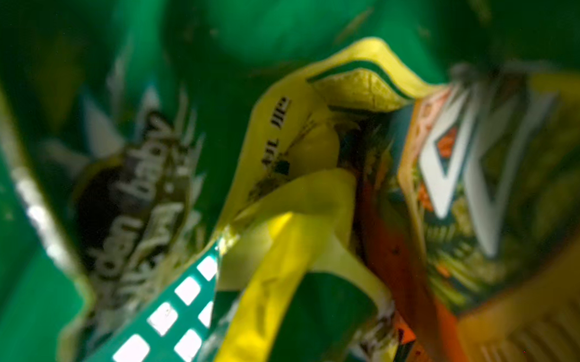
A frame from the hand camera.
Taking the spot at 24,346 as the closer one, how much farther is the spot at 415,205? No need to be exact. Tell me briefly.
24 mm farther.
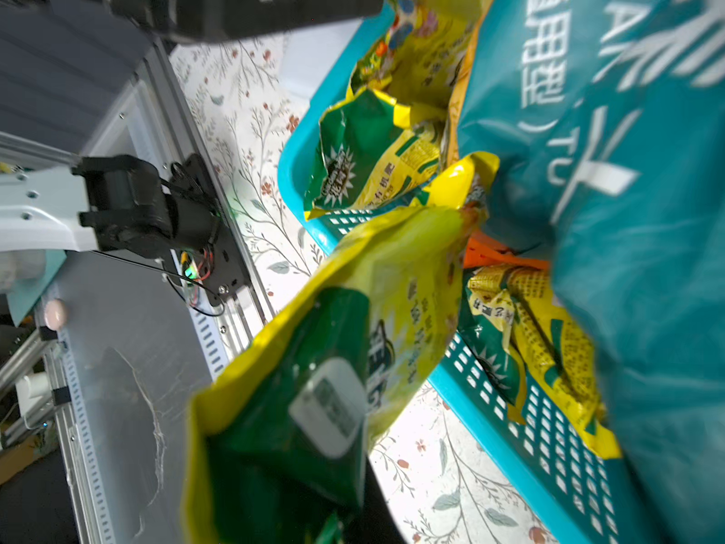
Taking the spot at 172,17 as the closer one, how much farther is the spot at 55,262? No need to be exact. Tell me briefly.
452 mm farther.
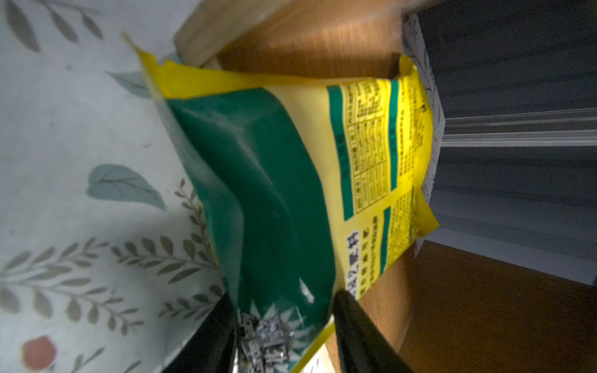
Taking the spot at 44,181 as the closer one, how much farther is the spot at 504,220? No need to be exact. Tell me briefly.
295 mm farther.
